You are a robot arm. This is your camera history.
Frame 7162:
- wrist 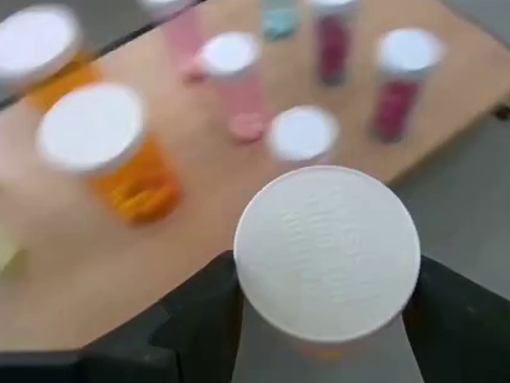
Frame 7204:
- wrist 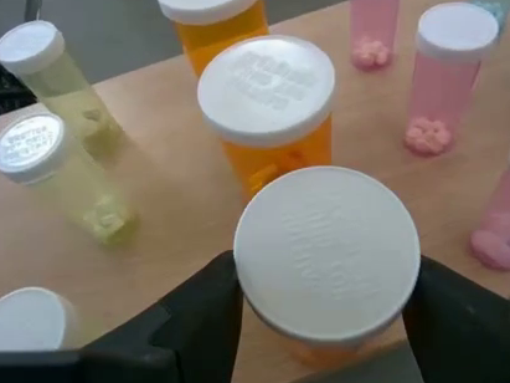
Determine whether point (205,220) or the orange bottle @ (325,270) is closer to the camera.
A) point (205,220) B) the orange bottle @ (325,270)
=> B)
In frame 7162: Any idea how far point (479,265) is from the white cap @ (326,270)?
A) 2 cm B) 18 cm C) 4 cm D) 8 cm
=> B)
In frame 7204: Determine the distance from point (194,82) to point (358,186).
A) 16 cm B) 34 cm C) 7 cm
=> A)
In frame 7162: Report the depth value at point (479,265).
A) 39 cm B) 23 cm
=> B)
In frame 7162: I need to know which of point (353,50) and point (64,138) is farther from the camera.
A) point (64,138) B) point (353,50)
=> B)
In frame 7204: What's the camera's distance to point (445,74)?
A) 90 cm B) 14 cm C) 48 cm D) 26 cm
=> B)
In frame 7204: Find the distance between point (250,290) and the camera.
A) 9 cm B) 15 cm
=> A)
